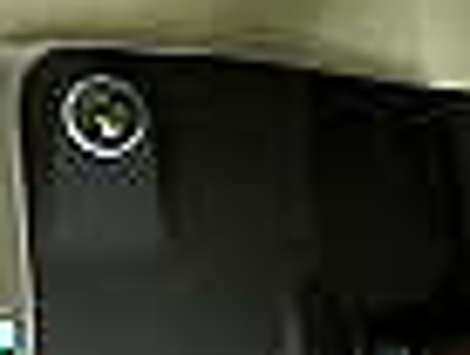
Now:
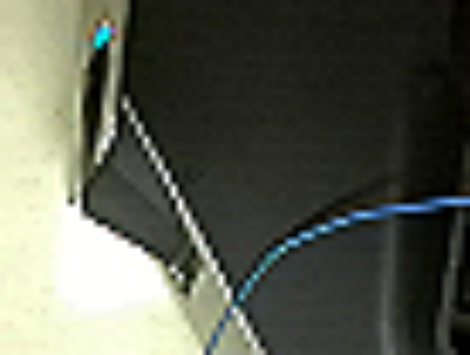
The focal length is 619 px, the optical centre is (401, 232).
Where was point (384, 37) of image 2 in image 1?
[265, 276]
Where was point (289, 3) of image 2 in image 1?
[177, 273]
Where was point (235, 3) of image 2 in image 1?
[128, 288]
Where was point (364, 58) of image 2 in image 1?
[251, 300]
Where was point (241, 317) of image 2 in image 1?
out of view
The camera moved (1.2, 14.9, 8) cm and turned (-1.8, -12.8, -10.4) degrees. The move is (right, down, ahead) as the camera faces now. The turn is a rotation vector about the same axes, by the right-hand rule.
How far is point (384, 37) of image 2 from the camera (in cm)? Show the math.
In image 1: (265, 276)
Lens distortion: small
With the camera's turn undone = (265, 276) rotated by (1.8, 12.8, 10.4) degrees = (401, 243)
Disparity in y = 243 - 37 = 206 px
Pixels from centre = 243 - 232 = 11 px
Depth = (focal length * move down - pixels from centre * move ahead) / disparity = (619 * 14.9 - 11 * 8) / 206 = (9223.1 - 88) / 206 = 9135.1 / 206 = 44.3 cm
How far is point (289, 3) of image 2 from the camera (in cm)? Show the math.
In image 1: (177, 273)
Lens distortion: small
With the camera's turn undone = (177, 273) rotated by (1.8, 12.8, 10.4) degrees = (322, 225)
Disparity in y = 225 - 3 = 222 px
Pixels from centre = 225 - 232 = -7 px
Depth = (focal length * move down - pixels from centre * move ahead) / disparity = (619 * 14.9 - (-7) * 8) / 222 = (9223.1 - (-56)) / 222 = 9279.1 / 222 = 41.8 cm
